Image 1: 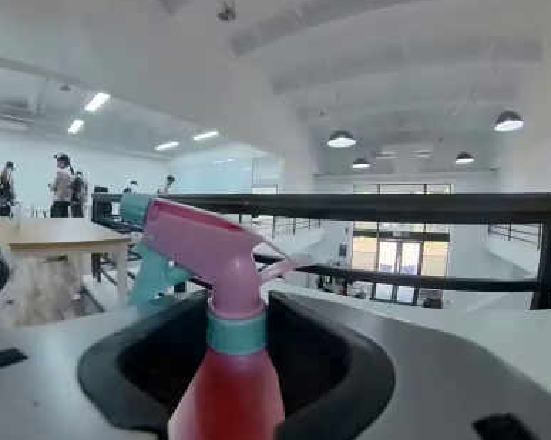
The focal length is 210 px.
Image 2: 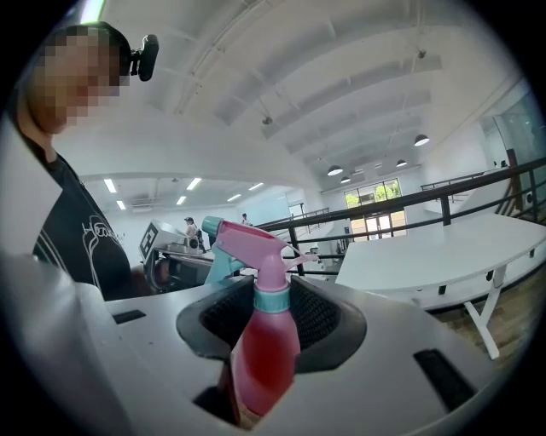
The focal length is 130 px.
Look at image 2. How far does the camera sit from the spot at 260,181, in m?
The depth of the spot at 260,181 is 4.07 metres.
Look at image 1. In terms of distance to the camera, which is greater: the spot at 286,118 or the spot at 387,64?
Of the two, the spot at 286,118 and the spot at 387,64, the farther is the spot at 286,118.
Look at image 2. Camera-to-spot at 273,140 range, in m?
The distance between the lens and the spot at 273,140 is 4.30 metres.
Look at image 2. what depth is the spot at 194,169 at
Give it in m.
The distance between the lens and the spot at 194,169 is 2.41 metres.
